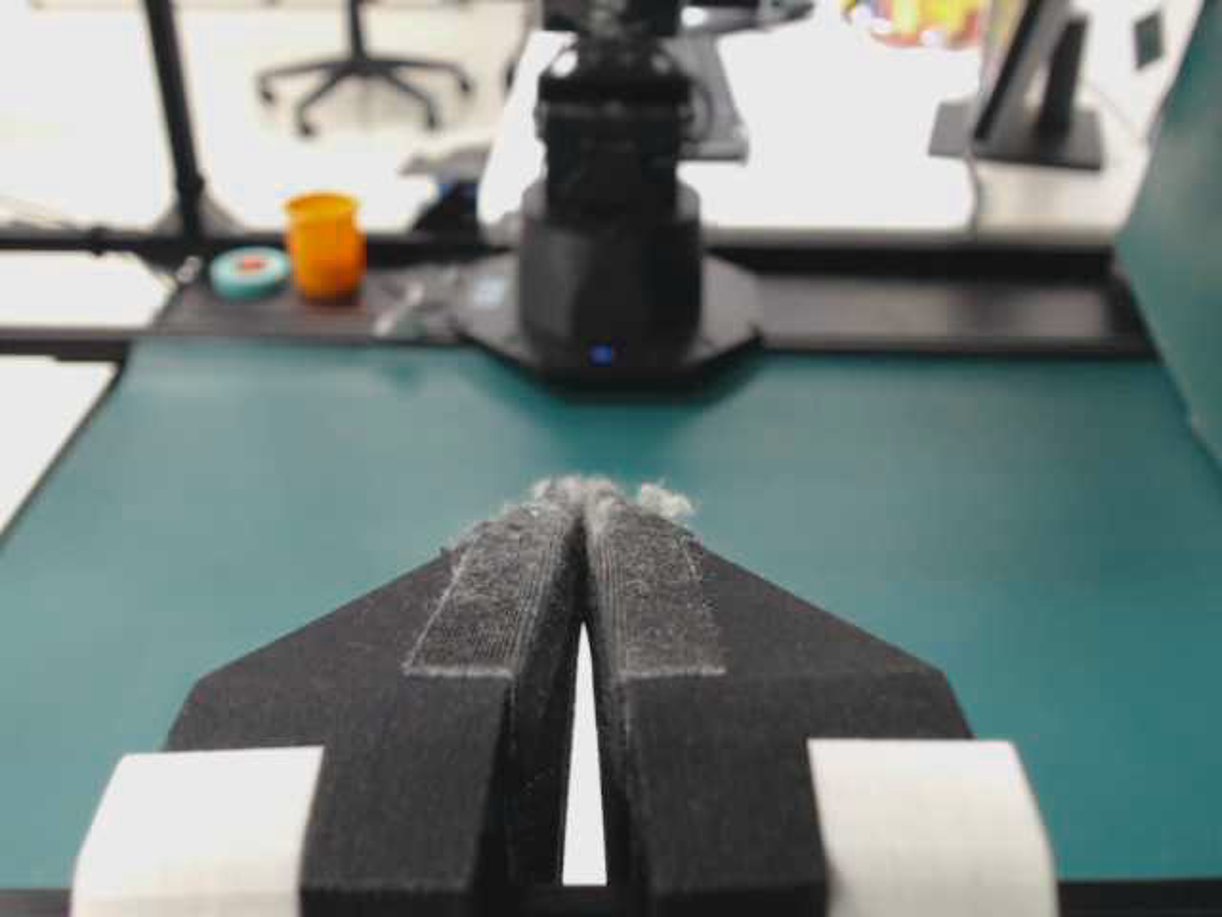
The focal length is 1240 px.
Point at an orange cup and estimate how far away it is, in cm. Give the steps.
Location: (325, 237)
Endpoints: (321, 193), (330, 299)
Span in the image = √((330 − 321)² + (299 − 193)²) = 106 px
True span ≈ 9.1 cm
Distance = focal length × true span / span in the image = 1240 × 9.1 / 106 = 106.5 cm
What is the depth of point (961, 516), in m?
0.697
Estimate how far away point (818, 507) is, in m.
0.707
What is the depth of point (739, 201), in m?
1.163
